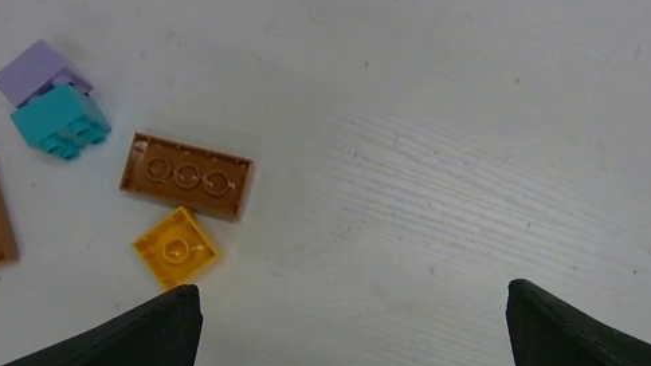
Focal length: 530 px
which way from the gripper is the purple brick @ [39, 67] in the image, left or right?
left
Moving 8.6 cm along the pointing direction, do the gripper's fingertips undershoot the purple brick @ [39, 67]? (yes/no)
Yes.
